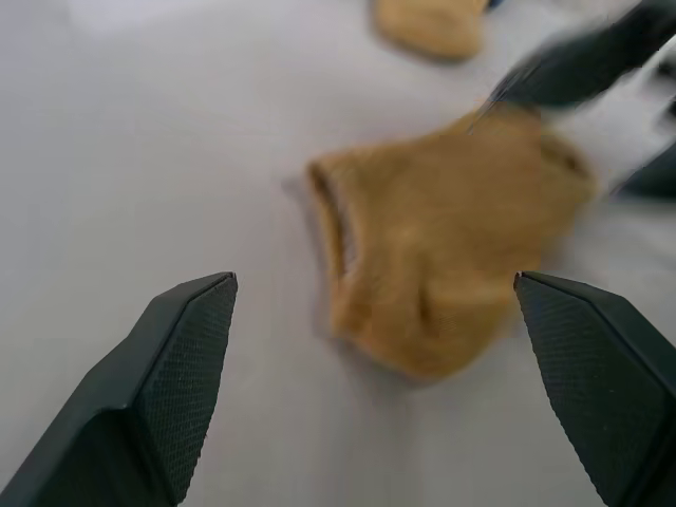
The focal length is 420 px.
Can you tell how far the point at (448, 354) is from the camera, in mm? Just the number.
129

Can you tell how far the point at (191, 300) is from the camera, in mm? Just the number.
78

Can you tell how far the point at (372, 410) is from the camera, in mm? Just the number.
120

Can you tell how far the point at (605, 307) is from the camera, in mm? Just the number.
73

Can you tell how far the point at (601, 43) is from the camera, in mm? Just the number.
143

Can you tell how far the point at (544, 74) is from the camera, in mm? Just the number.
147

